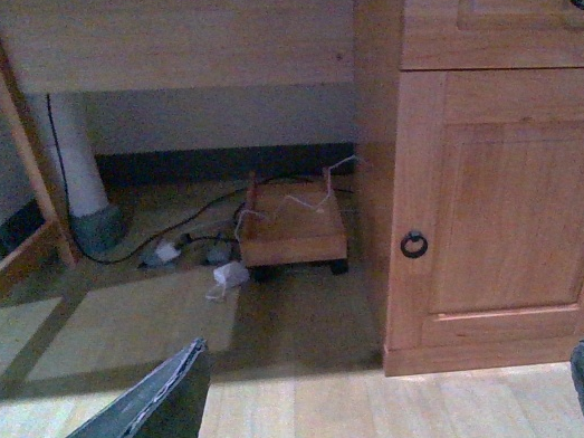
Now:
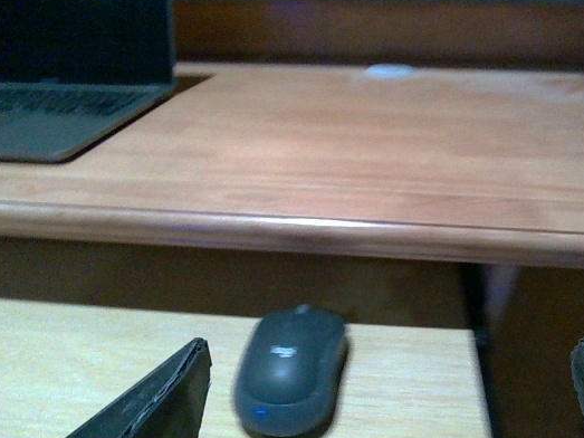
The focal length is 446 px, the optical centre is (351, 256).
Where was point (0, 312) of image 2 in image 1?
out of view
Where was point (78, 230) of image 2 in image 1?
out of view
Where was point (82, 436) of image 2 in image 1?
on the gripper
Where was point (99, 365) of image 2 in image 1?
out of view
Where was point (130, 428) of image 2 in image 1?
on the gripper
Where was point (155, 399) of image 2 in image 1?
on the gripper
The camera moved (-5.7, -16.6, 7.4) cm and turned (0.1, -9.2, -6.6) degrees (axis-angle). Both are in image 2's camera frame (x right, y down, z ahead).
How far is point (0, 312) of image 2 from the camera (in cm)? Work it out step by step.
Match in image 1: out of view, so can't triangulate
Depth ≈ 32.3 cm
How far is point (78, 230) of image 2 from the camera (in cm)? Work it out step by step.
Match in image 1: out of view, so can't triangulate
Depth ≈ 28.7 cm
